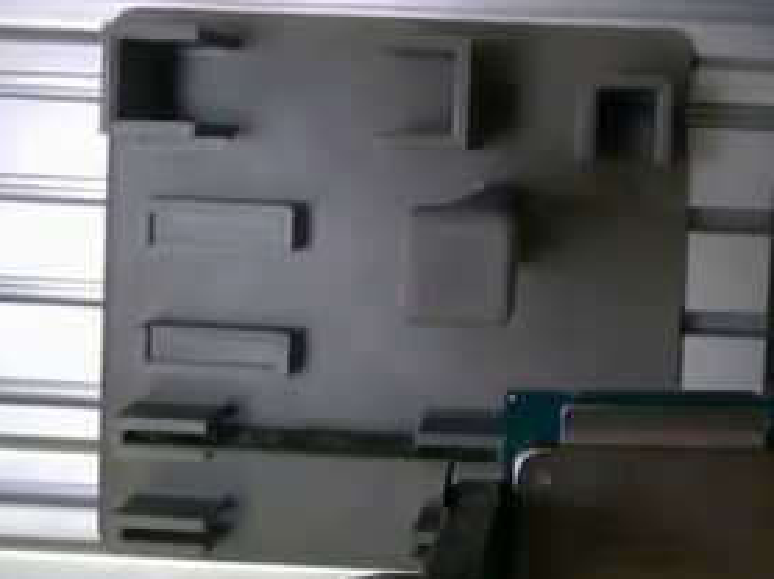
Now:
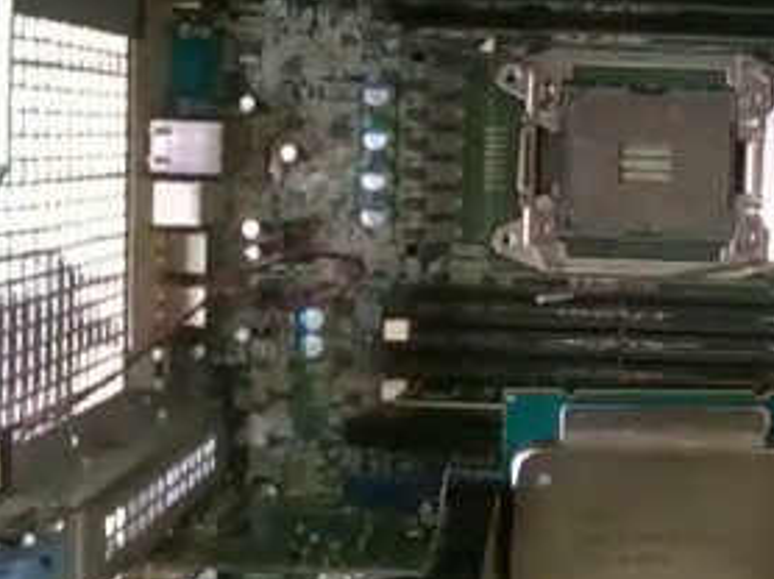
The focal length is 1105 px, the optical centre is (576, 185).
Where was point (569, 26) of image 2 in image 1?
out of view
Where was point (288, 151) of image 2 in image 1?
out of view
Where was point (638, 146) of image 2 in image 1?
out of view
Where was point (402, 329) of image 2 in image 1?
out of view
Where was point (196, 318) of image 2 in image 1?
out of view
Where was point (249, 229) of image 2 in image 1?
out of view
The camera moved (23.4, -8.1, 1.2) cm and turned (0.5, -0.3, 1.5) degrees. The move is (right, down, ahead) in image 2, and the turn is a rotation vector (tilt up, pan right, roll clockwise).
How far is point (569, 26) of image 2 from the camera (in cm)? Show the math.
Match in image 1: out of view, so can't triangulate
Estimated depth ~ 37.6 cm
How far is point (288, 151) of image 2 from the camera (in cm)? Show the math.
Match in image 1: out of view, so can't triangulate
Estimated depth ~ 36.8 cm
